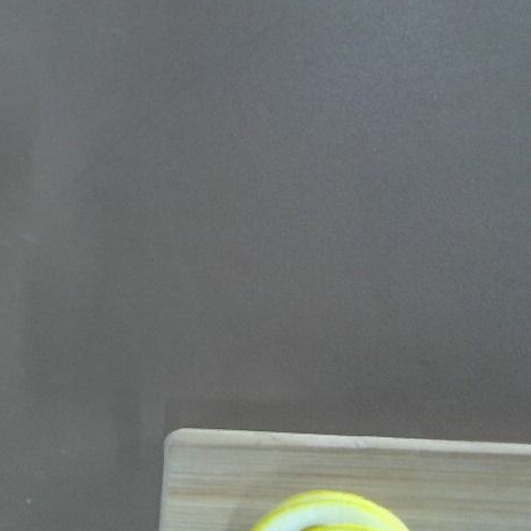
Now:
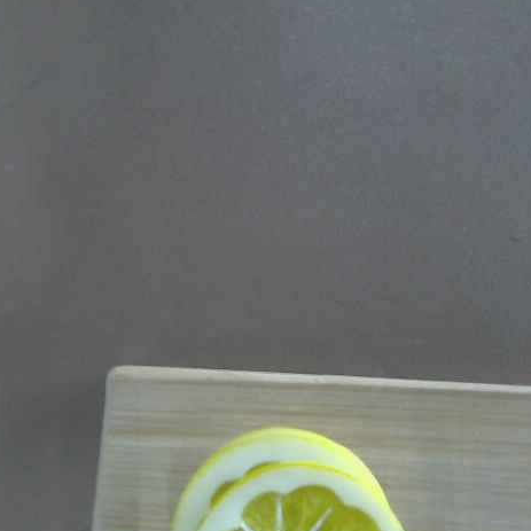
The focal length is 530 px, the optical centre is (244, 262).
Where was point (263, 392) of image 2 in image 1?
[307, 456]
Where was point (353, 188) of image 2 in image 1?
[385, 258]
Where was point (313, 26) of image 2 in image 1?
[342, 107]
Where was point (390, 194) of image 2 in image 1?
[420, 262]
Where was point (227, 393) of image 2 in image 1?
[274, 457]
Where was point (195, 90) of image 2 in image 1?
[235, 169]
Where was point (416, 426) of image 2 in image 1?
[453, 487]
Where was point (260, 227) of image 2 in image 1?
[299, 296]
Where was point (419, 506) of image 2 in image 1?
out of view
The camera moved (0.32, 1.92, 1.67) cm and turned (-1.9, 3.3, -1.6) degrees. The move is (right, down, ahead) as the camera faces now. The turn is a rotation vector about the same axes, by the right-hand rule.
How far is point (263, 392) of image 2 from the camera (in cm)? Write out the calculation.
Match in image 1: (307, 456)
Lens distortion: small
With the camera's turn undone = (307, 456) rotated by (1.9, -3.3, 1.6) degrees = (271, 437)
Shift in y = 437 - 392 = 45 px
Pixels from centre = 437 - 262 = 175 px
Depth = (focal length · move down - pixels from centre · move ahead) / shift = (530 · 1.92 - 175 · 1.67) / 45 = (1017.6 - 292.25) / 45 = 725.35 / 45 = 16.1 cm
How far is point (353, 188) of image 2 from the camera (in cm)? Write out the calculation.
Match in image 1: (385, 258)
Lens distortion: small
With the camera's turn undone = (385, 258) rotated by (1.9, -3.3, 1.6) degrees = (353, 244)
Shift in y = 244 - 188 = 56 px
Pixels from centre = 244 - 262 = -18 px
Depth = (focal length · move down - pixels from centre · move ahead) / shift = (530 · 1.92 - (-18) · 1.67) / 56 = (1017.6 - (-30.06)) / 56 = 1047.66 / 56 = 18.7 cm
